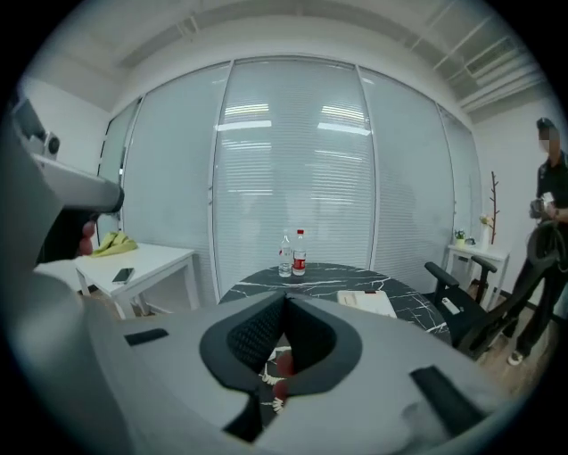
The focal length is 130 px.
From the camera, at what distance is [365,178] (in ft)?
2.509

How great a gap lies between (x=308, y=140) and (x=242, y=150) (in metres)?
0.427

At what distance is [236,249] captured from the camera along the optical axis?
33.44 inches

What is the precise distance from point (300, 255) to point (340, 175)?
551 millimetres

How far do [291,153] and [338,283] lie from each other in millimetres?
766

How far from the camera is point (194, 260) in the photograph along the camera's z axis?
849 millimetres

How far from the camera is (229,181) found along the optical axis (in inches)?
31.14

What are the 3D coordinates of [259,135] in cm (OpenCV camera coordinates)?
(-15.9, -58.8, 74.6)

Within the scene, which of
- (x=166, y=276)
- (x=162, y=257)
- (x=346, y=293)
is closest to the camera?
(x=346, y=293)

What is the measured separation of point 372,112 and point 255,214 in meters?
1.121

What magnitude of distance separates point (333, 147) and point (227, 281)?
1.150 metres

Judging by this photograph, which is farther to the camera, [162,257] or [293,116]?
[293,116]

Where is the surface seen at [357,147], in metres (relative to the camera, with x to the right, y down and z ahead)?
(0.480, -0.523, 0.738)

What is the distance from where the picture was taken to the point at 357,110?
2.282 ft

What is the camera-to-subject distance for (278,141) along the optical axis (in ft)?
2.465

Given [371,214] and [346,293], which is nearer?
[346,293]

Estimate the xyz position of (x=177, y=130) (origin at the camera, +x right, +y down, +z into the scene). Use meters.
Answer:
(-0.812, -0.736, 0.725)

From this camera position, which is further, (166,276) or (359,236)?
(359,236)

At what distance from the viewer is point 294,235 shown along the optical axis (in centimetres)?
64.3

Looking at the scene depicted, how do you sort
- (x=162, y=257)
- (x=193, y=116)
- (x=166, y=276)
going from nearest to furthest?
(x=166, y=276) < (x=162, y=257) < (x=193, y=116)

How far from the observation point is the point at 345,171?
0.765m

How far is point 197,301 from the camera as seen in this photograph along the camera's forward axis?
2.730 feet

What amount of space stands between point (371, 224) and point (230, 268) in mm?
997
